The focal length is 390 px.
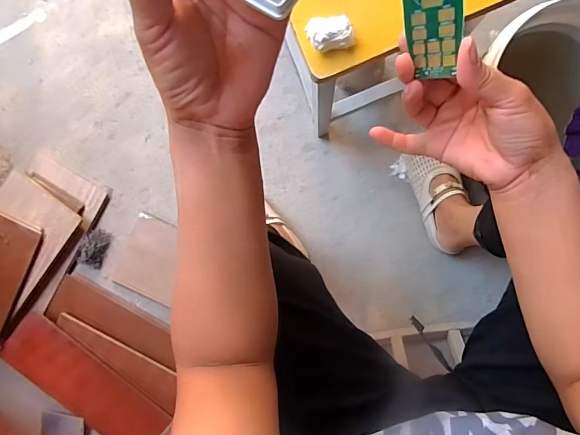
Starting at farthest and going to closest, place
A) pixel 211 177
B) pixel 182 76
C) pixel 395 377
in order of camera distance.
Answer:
pixel 395 377, pixel 211 177, pixel 182 76

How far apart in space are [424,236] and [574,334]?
0.539 m

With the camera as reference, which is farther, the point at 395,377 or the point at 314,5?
the point at 395,377

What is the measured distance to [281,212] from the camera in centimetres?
86.6

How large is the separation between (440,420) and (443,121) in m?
0.249

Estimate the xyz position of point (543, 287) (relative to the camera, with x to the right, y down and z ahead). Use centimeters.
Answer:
(22.3, 6.2, 32.1)

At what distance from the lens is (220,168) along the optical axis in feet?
0.922

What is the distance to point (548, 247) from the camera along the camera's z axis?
30.9 cm

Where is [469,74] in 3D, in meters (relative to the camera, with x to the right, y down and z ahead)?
(0.121, -0.094, 0.264)

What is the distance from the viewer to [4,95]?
901 mm

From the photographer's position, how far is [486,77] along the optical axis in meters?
0.268

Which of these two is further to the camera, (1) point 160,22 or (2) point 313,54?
(2) point 313,54

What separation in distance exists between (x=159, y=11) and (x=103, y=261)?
2.576ft

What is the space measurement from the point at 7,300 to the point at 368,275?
0.784m

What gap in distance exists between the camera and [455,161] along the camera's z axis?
0.332 m

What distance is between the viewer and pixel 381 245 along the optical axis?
0.862 m

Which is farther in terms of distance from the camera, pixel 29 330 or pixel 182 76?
pixel 29 330

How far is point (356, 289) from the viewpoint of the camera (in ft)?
2.852

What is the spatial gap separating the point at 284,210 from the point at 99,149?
1.365ft

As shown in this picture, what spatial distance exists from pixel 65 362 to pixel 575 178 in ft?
3.326

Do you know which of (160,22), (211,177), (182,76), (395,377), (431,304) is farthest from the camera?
(431,304)

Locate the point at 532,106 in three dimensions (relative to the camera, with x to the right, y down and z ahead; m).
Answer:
(0.172, -0.078, 0.274)

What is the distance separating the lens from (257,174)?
0.305 m
